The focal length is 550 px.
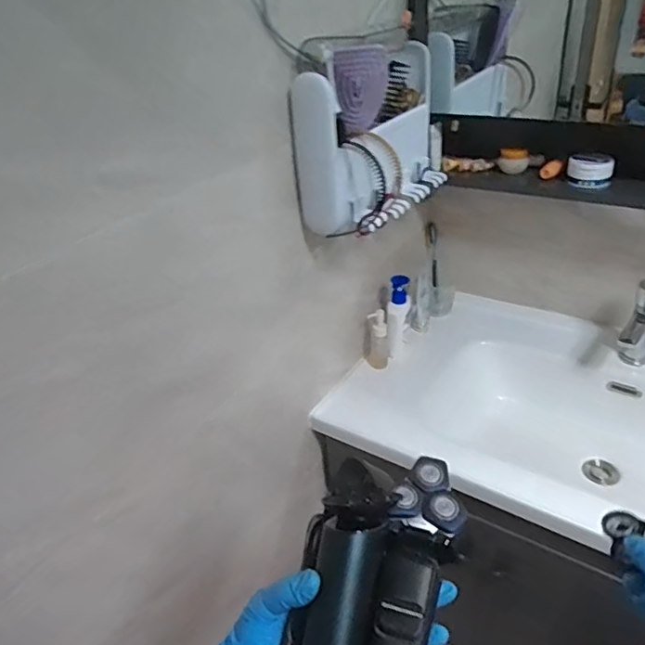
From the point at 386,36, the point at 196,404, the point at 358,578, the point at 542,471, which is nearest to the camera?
the point at 358,578

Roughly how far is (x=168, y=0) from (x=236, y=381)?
0.457m

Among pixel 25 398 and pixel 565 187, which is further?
pixel 565 187

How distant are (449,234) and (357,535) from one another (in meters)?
0.968

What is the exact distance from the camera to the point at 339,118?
732 millimetres

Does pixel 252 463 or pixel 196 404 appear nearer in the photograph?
pixel 196 404

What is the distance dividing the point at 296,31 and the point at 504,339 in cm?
70.7

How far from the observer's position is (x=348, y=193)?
790 millimetres

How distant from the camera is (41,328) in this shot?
0.503 meters

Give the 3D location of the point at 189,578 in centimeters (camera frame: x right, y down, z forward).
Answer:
(-19.2, 37.1, 79.2)

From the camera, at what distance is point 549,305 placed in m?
1.184

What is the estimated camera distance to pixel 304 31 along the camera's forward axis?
689 mm

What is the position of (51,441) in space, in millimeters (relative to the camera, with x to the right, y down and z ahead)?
(-273, 120, 551)

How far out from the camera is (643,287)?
930 millimetres

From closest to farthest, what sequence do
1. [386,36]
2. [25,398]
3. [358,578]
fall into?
[358,578], [25,398], [386,36]

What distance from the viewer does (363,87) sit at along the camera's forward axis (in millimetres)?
746

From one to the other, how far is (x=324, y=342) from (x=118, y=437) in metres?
0.425

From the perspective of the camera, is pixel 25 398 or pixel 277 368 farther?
pixel 277 368

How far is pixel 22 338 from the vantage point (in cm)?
48.8

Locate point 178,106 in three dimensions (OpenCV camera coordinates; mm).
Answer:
(-150, -226, 571)

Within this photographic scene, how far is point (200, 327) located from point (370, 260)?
45.2 cm

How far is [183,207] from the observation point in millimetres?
623

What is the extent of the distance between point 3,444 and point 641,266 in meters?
1.053
